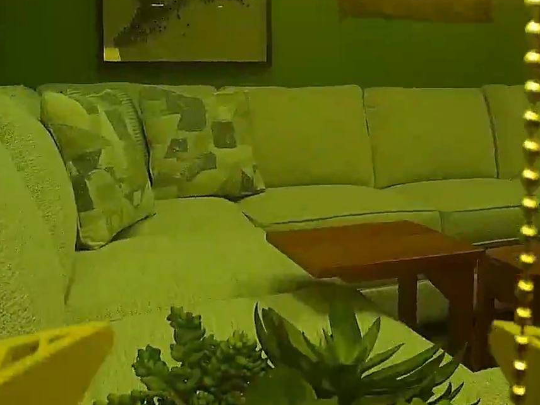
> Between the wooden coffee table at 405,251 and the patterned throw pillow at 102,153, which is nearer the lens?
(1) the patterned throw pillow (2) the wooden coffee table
(2)
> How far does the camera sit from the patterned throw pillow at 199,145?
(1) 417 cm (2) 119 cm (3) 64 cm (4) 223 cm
(4)
